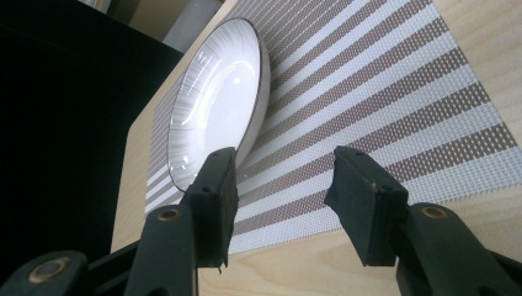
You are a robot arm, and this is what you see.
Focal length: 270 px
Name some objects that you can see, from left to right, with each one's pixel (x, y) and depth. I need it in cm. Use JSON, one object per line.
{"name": "white oval plate", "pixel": [222, 100], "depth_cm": 30.9}
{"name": "striped placemat", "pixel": [389, 82], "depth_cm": 16.0}

